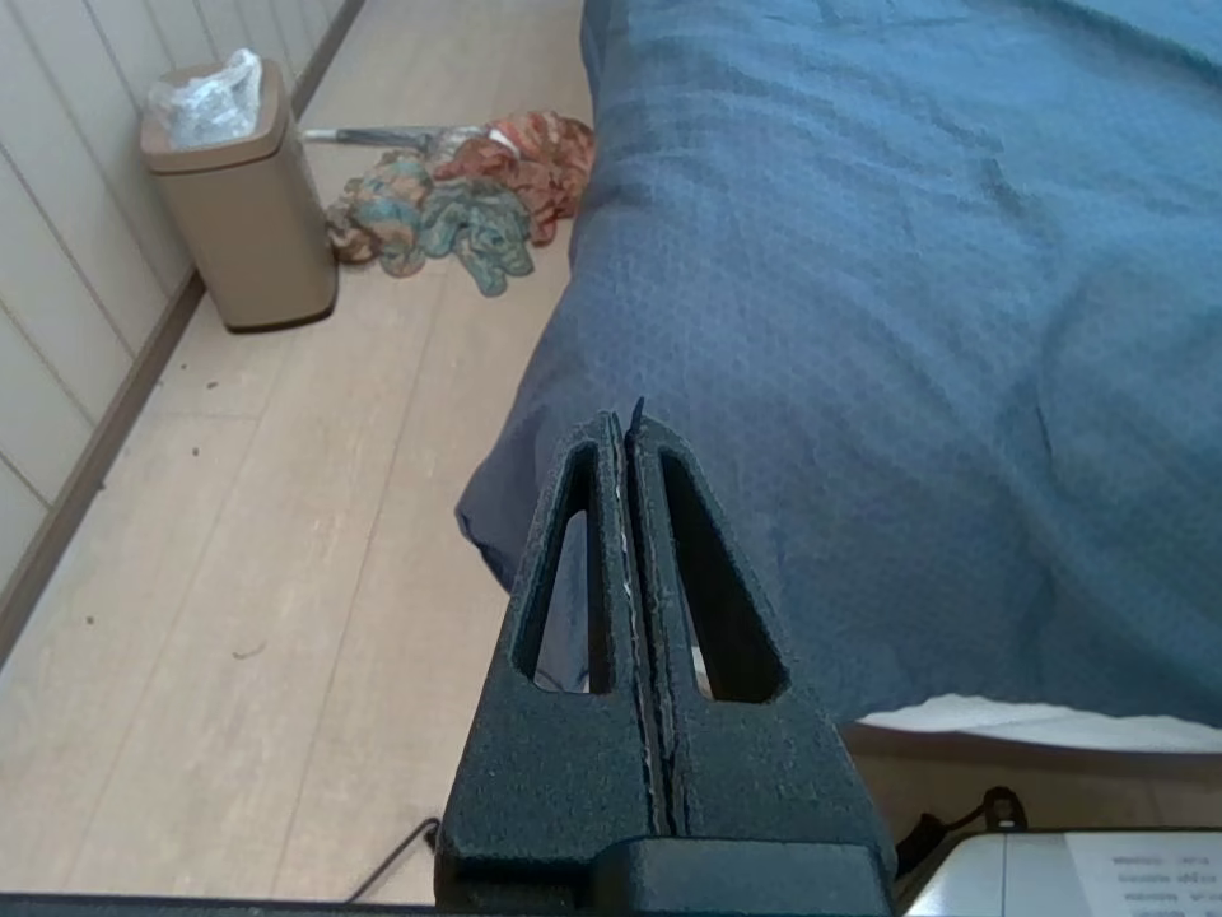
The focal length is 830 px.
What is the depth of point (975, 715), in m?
0.47
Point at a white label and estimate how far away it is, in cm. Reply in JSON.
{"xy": [1155, 874], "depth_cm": 51.1}
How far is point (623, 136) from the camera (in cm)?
48.3
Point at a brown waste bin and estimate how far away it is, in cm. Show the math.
Position in the image: (238, 189)
Edge pixels: (180, 228), (312, 182)
Apparent span = √((312 - 180)² + (228 - 182)²) = 140 px
Real span ≈ 19.2 cm
Distance = focal length · real span / apparent span = 830 · 19.2 / 140 = 113.8 cm
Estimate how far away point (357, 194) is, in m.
1.32
